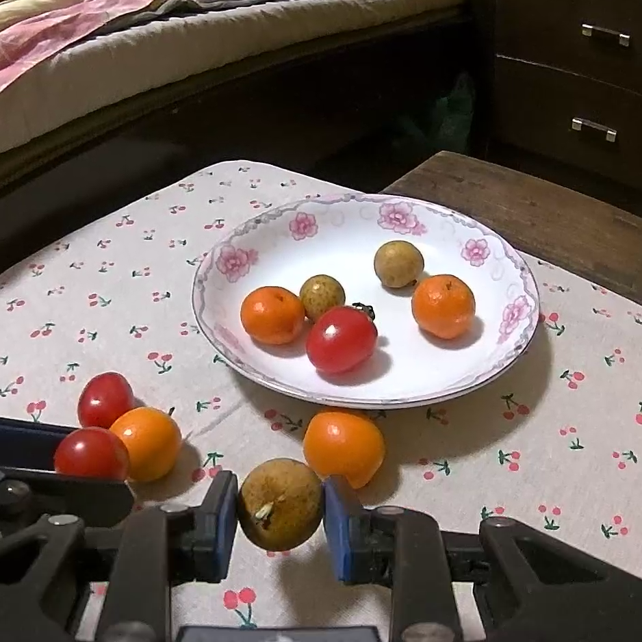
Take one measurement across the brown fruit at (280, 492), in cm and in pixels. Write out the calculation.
Real span ≈ 2.7 cm
Endpoints: (280, 458), (280, 551)
Apparent span = 551 - 458 = 93 px
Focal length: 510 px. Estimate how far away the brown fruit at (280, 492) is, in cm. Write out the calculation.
Distance = focal length * real span / apparent span = 510 * 2.7 / 93 = 14.8 cm
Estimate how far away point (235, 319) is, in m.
0.276
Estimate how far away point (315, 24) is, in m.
0.520
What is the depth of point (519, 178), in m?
0.425
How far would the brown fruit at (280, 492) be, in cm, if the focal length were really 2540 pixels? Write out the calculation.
Distance = focal length * real span / apparent span = 2540 * 2.7 / 93 = 73.7 cm
